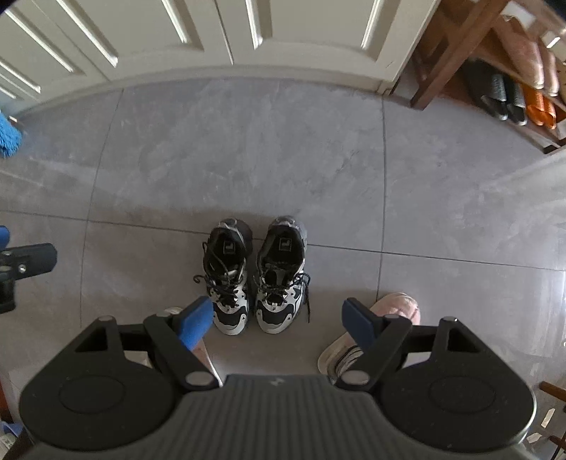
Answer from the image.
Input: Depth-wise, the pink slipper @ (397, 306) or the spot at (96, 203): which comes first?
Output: Pretty sure it's the pink slipper @ (397, 306).
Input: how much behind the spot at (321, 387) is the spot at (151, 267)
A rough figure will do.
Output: Something like 518 mm.
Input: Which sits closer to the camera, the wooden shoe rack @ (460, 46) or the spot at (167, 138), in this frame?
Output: The wooden shoe rack @ (460, 46), by the look of it.
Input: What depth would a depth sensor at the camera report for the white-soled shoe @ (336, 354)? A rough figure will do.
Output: About 518 mm from the camera.
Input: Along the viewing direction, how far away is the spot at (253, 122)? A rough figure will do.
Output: It's about 593 mm away.
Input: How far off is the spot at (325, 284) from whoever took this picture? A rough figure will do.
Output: Estimated at 561 mm.
